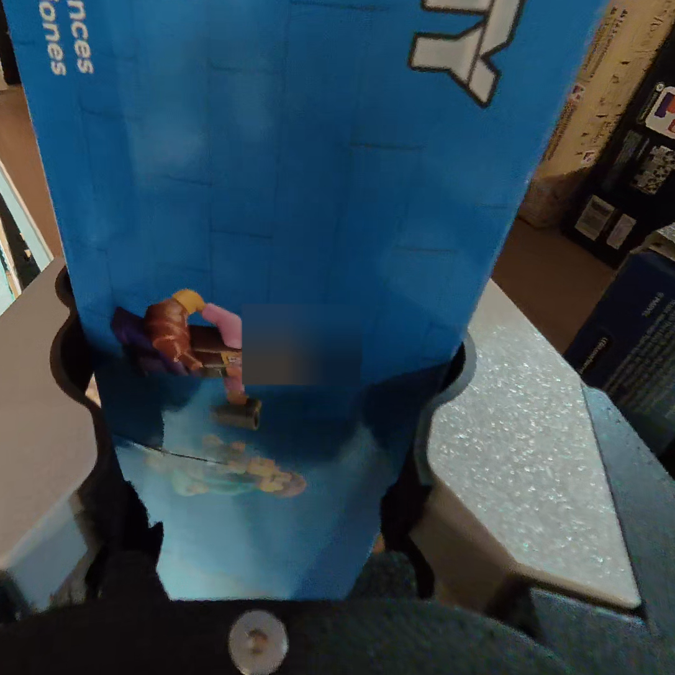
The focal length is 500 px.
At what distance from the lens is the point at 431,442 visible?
0.262ft

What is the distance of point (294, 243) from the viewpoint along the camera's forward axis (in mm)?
80

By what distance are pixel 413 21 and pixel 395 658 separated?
7.0cm

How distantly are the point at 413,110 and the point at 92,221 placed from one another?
2.11 inches

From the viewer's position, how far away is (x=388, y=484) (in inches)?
4.80

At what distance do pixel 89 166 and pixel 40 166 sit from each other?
44.5cm

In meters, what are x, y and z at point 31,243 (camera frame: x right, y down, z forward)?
(-0.256, -0.079, 0.380)

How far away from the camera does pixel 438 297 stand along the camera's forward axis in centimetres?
8.8

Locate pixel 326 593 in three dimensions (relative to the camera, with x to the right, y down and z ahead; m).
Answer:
(-0.005, 0.074, 0.153)

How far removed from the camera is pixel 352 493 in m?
0.123

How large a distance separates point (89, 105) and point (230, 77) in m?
0.022

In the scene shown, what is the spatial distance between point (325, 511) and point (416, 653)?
76 mm

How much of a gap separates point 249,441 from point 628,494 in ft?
0.222

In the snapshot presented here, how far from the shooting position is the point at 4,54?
521 mm

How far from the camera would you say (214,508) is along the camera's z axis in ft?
0.417

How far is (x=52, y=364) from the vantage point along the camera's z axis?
0.083m

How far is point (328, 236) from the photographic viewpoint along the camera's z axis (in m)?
0.080

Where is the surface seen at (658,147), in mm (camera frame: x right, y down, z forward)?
(231, -142, 397)
